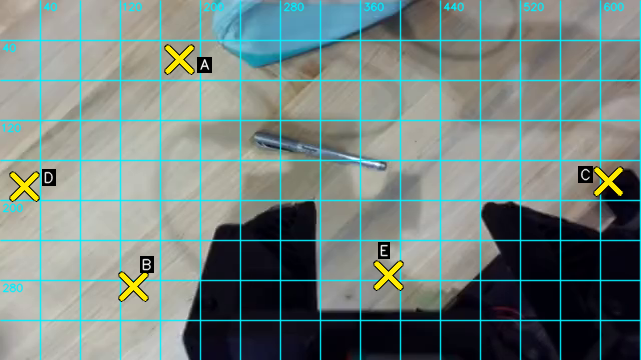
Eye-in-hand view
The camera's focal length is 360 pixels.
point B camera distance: 14.8 inches
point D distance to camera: 14.1 inches
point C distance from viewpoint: 16.7 inches
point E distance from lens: 16.0 inches
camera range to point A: 14.3 inches
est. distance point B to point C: 21.4 inches
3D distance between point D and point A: 7.7 inches
